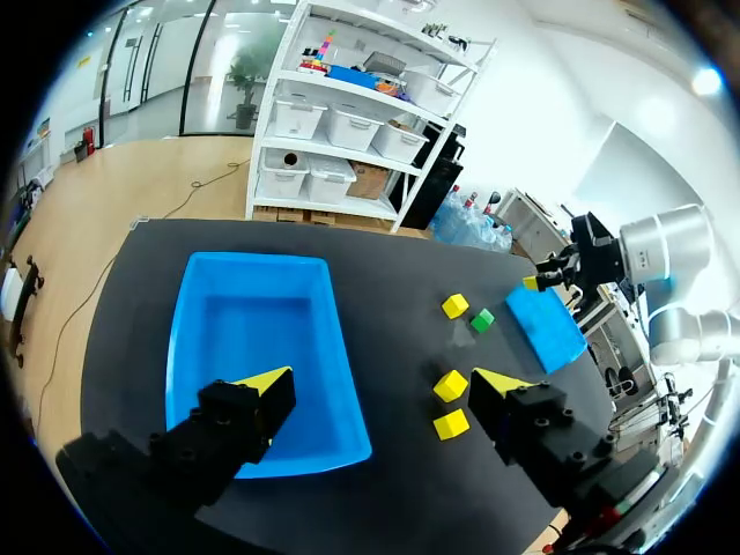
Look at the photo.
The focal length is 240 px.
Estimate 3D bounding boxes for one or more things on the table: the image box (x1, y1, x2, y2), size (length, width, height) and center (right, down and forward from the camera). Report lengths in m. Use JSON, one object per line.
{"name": "yellow cube", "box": [434, 409, 469, 441], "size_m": [0.032, 0.029, 0.031], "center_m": [0.099, 0.189, 0.256]}

